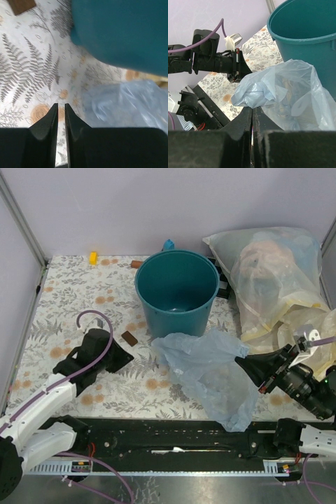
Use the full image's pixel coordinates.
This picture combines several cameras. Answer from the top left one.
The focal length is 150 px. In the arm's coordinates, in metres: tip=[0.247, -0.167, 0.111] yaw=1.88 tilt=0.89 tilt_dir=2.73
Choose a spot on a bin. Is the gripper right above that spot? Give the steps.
Bin: pixel (142, 31)
Where the gripper would land: (19, 85)
Error right in the picture: about 0.079 m
Error up in the picture: about 0.072 m
Picture right, in the arm's axes = (cos(yaw), sin(yaw)) = (cos(1.88), sin(1.88)) = (-0.304, 0.953)
Picture up, in the arm's axes = (-sin(yaw), cos(yaw)) = (-0.953, -0.304)
Move = error right * picture right + error up * picture up = 0.079 * (-0.304, 0.953) + 0.072 * (-0.953, -0.304) = (-0.093, 0.053) m
Target = tip + move = (0.247, -0.167) + (-0.093, 0.053) = (0.154, -0.114) m
Distance to move = sqrt((-0.093)^2 + 0.053^2) = 0.107 m
Lined up (within 0.02 m)? 0.107 >= 0.02, so no
